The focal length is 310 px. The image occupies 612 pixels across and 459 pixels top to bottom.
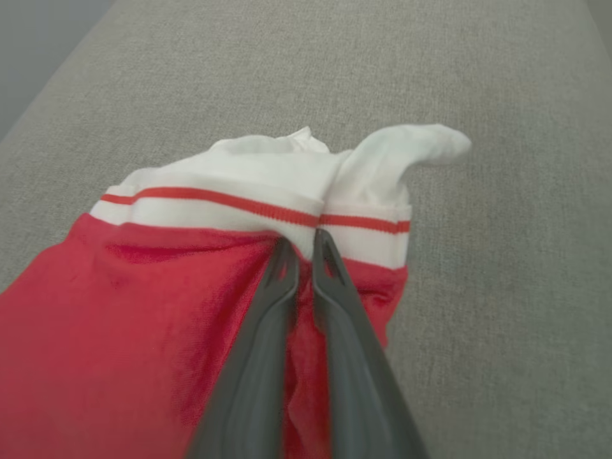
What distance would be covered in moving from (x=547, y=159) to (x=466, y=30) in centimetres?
13.1

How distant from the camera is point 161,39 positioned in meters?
0.267

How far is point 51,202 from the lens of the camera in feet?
0.617

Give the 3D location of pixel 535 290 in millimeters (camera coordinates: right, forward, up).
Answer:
(113, 157, -30)

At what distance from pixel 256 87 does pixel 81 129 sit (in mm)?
135

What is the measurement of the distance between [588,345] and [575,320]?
0.012 m

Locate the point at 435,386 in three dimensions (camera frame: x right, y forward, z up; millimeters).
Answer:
(55, 136, -67)

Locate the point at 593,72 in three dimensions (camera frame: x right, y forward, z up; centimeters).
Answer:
(21.1, 22.3, 11.5)

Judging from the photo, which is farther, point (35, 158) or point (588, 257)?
point (35, 158)

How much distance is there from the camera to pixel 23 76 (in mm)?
403

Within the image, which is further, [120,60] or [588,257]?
[120,60]

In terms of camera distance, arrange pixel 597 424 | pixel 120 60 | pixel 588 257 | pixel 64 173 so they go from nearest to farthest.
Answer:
pixel 597 424 → pixel 588 257 → pixel 64 173 → pixel 120 60

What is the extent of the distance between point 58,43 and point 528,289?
2.128 feet

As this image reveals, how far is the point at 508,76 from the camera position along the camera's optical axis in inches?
8.73

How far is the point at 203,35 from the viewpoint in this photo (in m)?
0.263

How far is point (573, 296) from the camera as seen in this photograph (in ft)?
0.514

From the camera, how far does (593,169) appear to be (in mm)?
189

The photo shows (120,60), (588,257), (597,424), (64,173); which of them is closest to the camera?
(597,424)

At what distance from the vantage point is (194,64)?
0.794ft

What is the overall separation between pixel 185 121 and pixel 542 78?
0.843 feet

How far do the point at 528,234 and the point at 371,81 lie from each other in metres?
0.140

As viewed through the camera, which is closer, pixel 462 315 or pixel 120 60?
pixel 462 315

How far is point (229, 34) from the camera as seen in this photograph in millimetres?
260
